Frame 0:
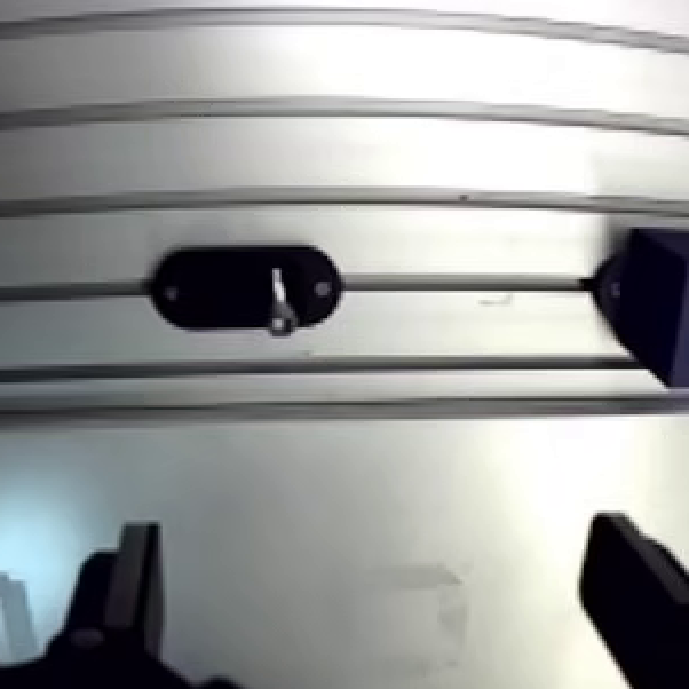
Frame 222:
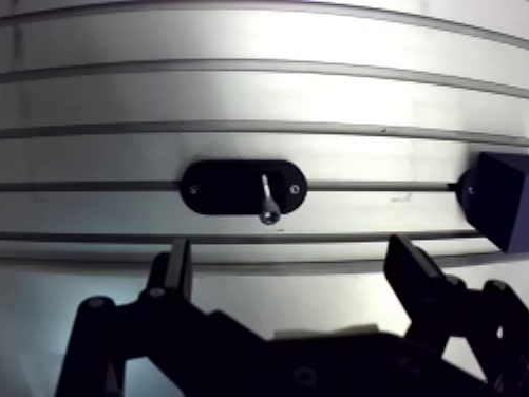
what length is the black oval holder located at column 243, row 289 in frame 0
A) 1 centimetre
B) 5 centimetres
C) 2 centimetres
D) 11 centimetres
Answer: D)
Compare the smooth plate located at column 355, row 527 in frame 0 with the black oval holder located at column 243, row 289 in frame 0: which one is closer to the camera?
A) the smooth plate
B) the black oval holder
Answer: B)
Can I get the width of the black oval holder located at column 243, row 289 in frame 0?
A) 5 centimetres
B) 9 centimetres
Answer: A)
